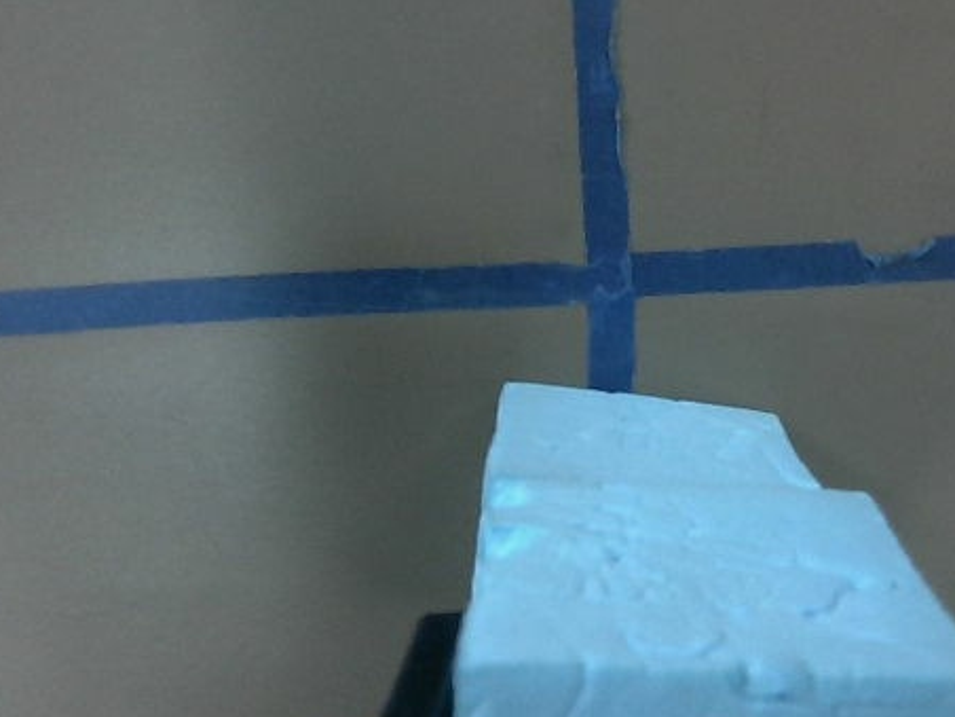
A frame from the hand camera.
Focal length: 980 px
the block at pixel (685, 639) vertical displacement from TCP boresight, wrist camera:
1.9 cm up.
the block at pixel (685, 639) depth from viewpoint:
12.5 cm.
